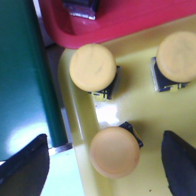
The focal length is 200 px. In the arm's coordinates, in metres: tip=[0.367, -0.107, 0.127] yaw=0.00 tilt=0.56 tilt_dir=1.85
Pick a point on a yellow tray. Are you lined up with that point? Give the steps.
Yellow tray: pixel (191, 118)
Going straight down, the gripper lands at: (117, 143)
Error right in the picture: about 0.071 m
Error up in the picture: about 0.020 m
Picture right, in the arm's axes = (cos(yaw), sin(yaw)) = (cos(0.00), sin(0.00)) = (1.000, 0.000)
Picture up, in the arm's axes = (-sin(yaw), cos(yaw)) = (0.000, 1.000)
Move = error right * picture right + error up * picture up = 0.071 * (1.000, 0.000) + 0.020 * (0.000, 1.000) = (0.071, 0.020) m
Goal = tip + move = (0.367, -0.107) + (0.071, 0.020) = (0.438, -0.087) m
Length of the move = sqrt(0.071^2 + 0.020^2) = 0.074 m
Lined up (within 0.02 m)? 0.074 >= 0.02, so no
